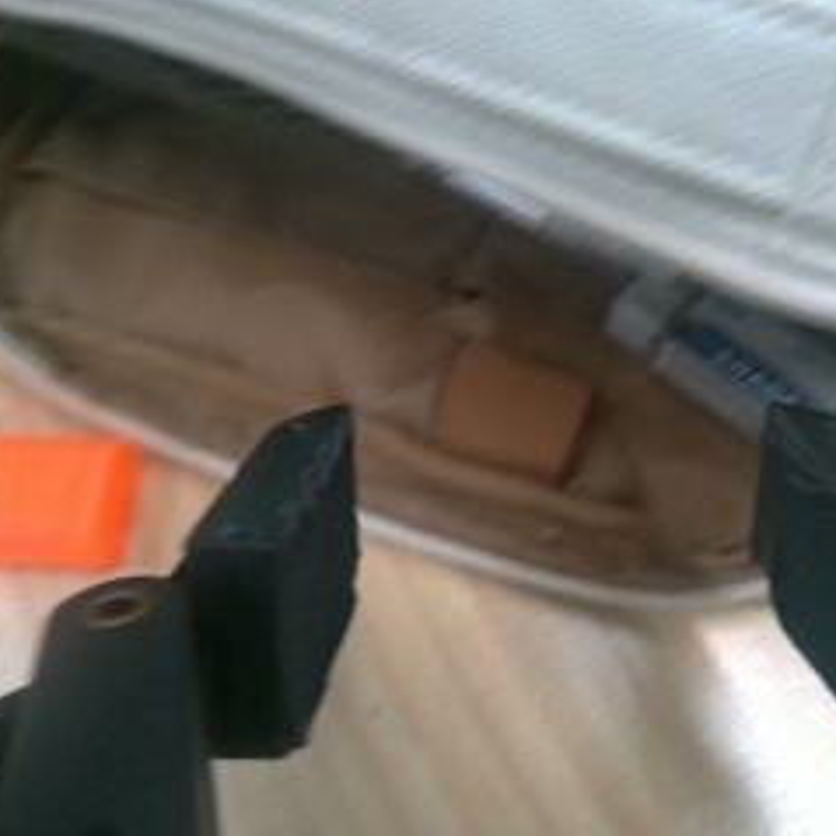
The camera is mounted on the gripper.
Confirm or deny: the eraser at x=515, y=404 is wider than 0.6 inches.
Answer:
Yes
